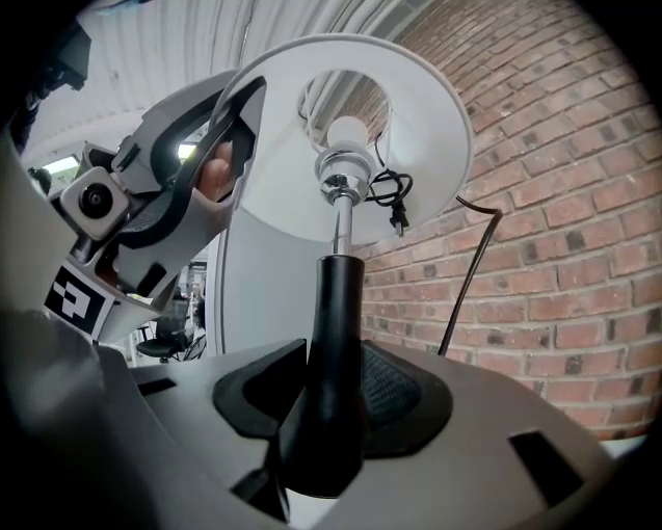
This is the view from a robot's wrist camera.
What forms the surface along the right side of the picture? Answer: A brick wall
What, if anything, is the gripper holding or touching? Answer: A black cylindrical handle or stem
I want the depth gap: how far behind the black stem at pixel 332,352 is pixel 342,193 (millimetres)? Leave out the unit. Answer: 20
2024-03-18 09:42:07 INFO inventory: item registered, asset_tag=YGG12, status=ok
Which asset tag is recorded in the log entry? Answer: The asset tag recorded in the log entry is YGG12.
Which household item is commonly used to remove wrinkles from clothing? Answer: An iron
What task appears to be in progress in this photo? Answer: The gripper appears to be handling or positioning an object near a lampshade.
